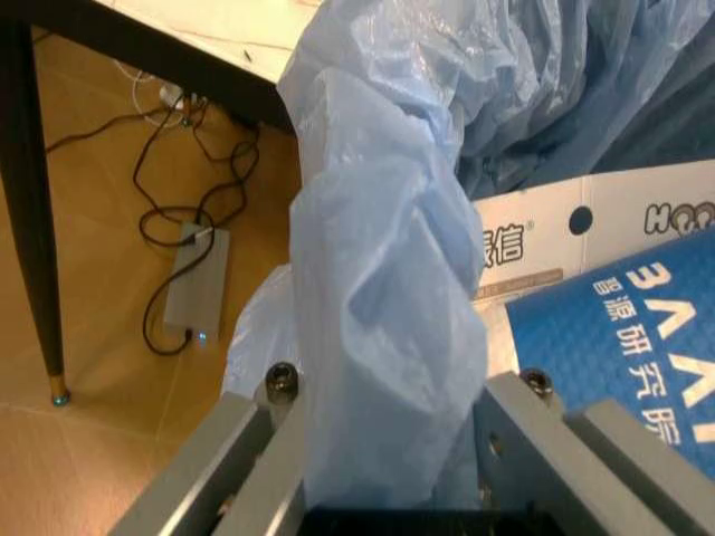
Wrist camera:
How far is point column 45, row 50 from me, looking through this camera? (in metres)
1.204 m
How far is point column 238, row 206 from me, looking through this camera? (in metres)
1.203 m
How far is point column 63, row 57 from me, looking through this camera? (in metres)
1.219 m
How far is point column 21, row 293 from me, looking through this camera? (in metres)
0.872 m
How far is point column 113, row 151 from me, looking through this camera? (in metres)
1.130 m
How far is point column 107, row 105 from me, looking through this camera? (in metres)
1.197 m
